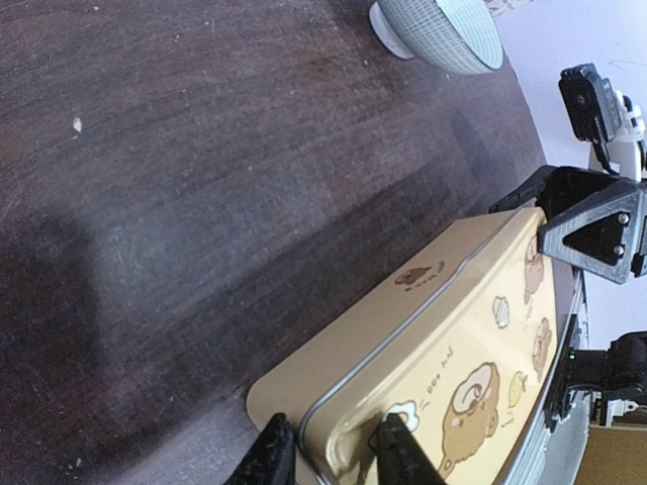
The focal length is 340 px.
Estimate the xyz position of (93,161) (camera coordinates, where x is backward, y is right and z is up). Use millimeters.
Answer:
(-92, -79, 30)

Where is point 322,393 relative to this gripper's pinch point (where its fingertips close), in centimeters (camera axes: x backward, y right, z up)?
(-0.1, -0.4, 1.2)

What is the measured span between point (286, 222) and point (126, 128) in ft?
0.240

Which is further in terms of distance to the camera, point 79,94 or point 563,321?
point 563,321

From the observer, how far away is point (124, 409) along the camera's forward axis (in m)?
0.090

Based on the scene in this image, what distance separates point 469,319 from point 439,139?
0.149m

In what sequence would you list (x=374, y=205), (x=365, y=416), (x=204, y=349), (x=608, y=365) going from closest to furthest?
(x=365, y=416), (x=204, y=349), (x=374, y=205), (x=608, y=365)

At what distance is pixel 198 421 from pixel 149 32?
15.1 centimetres

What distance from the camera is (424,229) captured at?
0.199 m

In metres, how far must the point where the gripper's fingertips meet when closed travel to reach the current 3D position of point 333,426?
0.014

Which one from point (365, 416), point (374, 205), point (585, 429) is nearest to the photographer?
point (365, 416)

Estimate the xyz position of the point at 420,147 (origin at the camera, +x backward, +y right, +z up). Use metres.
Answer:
(-0.206, 0.056, 0.068)

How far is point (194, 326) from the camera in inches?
4.34

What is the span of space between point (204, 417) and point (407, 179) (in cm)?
16.2

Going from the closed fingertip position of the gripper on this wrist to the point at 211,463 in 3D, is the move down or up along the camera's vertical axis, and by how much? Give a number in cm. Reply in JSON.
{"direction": "down", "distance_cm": 2.6}

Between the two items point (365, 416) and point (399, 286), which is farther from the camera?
point (399, 286)

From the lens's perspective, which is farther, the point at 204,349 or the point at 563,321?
the point at 563,321

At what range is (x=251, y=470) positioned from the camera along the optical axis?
0.063m

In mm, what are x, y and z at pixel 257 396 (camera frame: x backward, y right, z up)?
(-112, -27, -51)

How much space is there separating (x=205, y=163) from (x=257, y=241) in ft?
0.119

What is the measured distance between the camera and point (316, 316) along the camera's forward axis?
14.4cm

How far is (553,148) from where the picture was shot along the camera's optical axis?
431mm

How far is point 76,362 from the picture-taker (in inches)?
3.26

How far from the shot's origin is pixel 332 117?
16.1 centimetres

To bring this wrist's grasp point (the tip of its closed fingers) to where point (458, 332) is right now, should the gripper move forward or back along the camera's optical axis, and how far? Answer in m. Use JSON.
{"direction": "forward", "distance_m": 0.023}

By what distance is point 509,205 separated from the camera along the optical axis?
0.220 metres

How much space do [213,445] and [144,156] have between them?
4.23 inches
